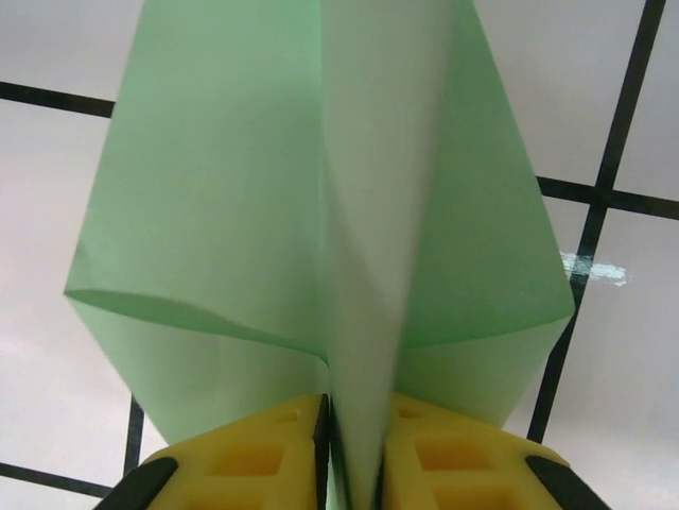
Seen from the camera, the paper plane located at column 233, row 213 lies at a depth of 9.2 centimetres.
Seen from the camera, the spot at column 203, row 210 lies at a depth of 9.1 centimetres.
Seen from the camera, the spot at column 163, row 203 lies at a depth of 9.1 centimetres.
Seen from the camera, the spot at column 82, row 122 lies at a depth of 9.9 centimetres.
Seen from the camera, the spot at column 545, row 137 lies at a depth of 9.1 centimetres.
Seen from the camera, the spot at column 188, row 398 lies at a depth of 9.2 centimetres.
